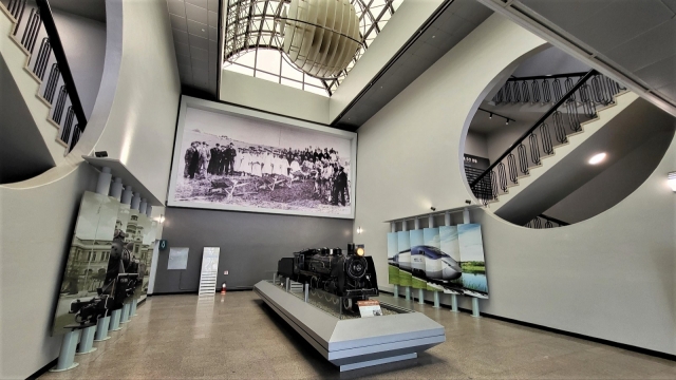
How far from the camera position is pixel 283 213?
11750 millimetres

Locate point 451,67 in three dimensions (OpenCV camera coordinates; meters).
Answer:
(3.67, -3.98, 8.30)

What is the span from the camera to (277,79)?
44.7 feet

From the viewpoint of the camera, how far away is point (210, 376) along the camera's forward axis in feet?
9.91

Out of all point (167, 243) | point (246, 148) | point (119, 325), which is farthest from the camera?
point (246, 148)

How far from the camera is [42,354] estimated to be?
9.43ft

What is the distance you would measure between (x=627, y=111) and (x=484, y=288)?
4764 mm

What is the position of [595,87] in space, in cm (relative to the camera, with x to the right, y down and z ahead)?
(736, -295, 735)

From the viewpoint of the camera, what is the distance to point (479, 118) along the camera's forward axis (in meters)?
11.2

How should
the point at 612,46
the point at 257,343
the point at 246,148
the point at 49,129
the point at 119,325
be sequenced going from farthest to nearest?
the point at 246,148
the point at 119,325
the point at 257,343
the point at 49,129
the point at 612,46

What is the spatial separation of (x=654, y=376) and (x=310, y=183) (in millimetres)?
11005

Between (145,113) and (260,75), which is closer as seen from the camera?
(145,113)

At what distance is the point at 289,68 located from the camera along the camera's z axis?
13.8 m

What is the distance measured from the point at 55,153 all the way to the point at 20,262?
4.33 feet

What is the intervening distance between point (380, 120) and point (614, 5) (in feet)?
33.4

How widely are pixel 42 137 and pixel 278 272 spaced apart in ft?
19.7

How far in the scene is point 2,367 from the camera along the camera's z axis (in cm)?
228

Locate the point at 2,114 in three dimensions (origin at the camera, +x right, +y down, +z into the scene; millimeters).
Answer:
(-3201, -721, 2453)

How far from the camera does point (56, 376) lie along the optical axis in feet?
9.57

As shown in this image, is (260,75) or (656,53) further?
(260,75)

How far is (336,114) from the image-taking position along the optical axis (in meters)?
12.5

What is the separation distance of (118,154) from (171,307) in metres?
4.85
